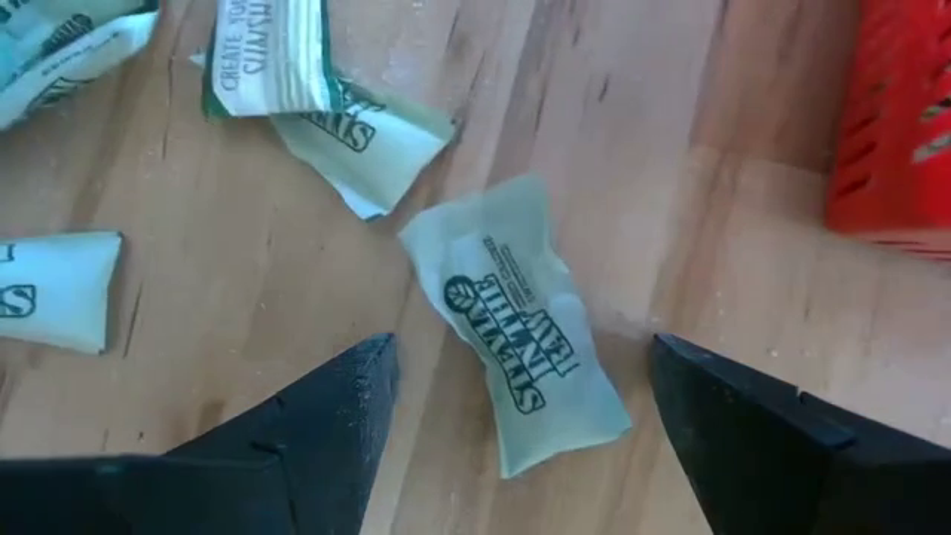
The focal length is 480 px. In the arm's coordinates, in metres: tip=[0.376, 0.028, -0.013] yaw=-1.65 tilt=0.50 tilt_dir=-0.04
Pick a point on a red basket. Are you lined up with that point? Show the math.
Red basket: pixel (889, 192)
Where the gripper would land: (529, 351)
Offset right in the image ≈ 0.067 m
Offset up in the image ≈ 0.029 m
Image right, in the arm's axes = (cos(yaw), sin(yaw)) = (cos(-1.65), sin(-1.65)) = (-0.079, -0.997)
Image up, in the arm's axes = (-sin(yaw), cos(yaw)) = (0.997, -0.079)
Move = offset right × image right + offset up × image up = 0.067 × (-0.079, -0.997) + 0.029 × (0.997, -0.079) = (0.024, -0.069) m
New position = tip + move = (0.376, 0.028) + (0.024, -0.069) = (0.400, -0.041) m
Length of the move = √(0.024² + (-0.069)²) = 0.073 m
Lined up (within 0.02 m)? 0.073 ≥ 0.02, so no
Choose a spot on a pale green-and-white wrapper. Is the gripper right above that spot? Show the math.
Pale green-and-white wrapper: pixel (494, 274)
Where the gripper would land: (529, 351)
Offset right in the image ≈ -0.007 m
Offset up in the image ≈ 0.017 m
Image right, in the arm's axes = (cos(yaw), sin(yaw)) = (cos(-1.65), sin(-1.65)) = (-0.079, -0.997)
Image up, in the arm's axes = (-sin(yaw), cos(yaw)) = (0.997, -0.079)
Move = offset right × image right + offset up × image up = -0.007 × (-0.079, -0.997) + 0.017 × (0.997, -0.079) = (0.018, 0.006) m
New position = tip + move = (0.376, 0.028) + (0.018, 0.006) = (0.394, 0.034) m
Length of the move = √(0.018² + 0.006²) = 0.019 m
Lined up (within 0.02 m)? 0.019 < 0.02, so yes
